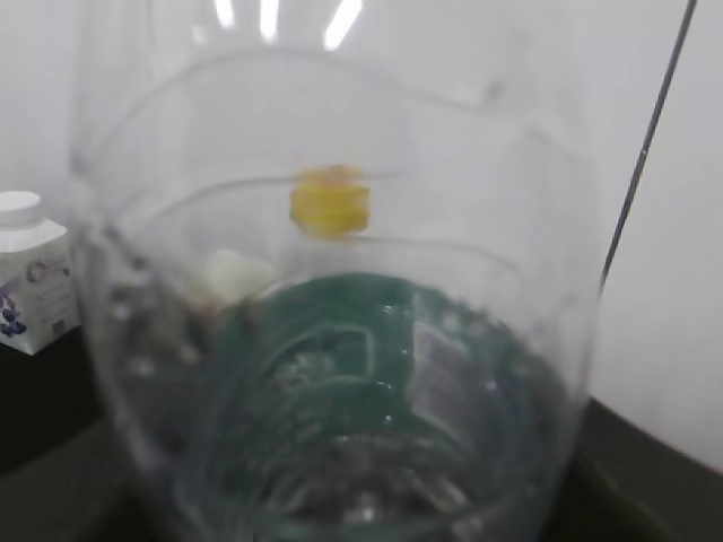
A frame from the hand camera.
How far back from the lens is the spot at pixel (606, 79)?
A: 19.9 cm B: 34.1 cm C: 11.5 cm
B: 34.1 cm
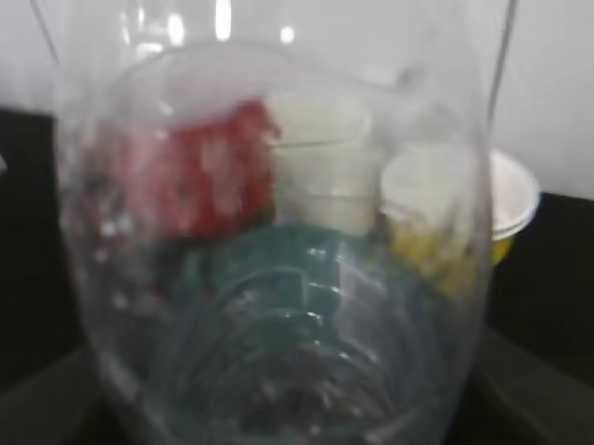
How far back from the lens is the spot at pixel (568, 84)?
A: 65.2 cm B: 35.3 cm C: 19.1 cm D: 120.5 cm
B: 35.3 cm
